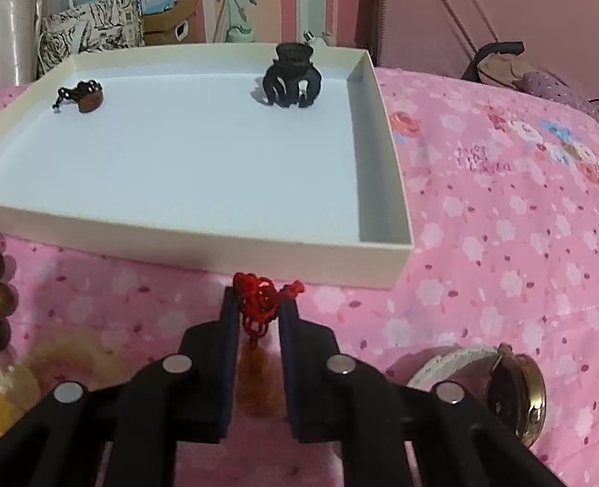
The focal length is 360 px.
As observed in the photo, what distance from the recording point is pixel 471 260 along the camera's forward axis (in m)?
0.189

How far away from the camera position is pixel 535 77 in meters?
0.732

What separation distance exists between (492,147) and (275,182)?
7.02 inches

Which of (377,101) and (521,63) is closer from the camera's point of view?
(377,101)

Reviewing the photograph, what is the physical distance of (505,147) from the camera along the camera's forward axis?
25.3 centimetres

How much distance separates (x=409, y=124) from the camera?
27.4 cm

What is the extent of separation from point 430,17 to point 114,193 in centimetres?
97.8

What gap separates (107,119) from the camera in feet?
0.898

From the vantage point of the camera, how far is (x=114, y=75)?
1.075ft

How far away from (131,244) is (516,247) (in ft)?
0.726

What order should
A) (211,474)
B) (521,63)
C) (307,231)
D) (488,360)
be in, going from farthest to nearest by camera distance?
1. (521,63)
2. (307,231)
3. (488,360)
4. (211,474)

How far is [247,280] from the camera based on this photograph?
0.121 meters

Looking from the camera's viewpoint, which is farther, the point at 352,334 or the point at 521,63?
the point at 521,63

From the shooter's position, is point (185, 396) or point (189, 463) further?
point (189, 463)

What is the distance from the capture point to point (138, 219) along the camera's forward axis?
20.2 cm

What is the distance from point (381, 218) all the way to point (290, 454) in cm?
13.3

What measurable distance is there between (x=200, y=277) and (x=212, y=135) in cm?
13.0

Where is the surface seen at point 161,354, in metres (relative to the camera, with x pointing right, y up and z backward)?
(-0.061, -0.052, -0.149)

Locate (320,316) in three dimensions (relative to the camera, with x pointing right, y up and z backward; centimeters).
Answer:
(1.1, -3.5, -16.9)

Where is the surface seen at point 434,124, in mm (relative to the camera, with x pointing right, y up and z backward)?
(116, 96, -273)

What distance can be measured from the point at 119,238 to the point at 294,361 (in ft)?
0.409

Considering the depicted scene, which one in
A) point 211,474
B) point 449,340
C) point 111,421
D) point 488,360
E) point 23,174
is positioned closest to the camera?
point 111,421

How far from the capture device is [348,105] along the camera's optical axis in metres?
0.294
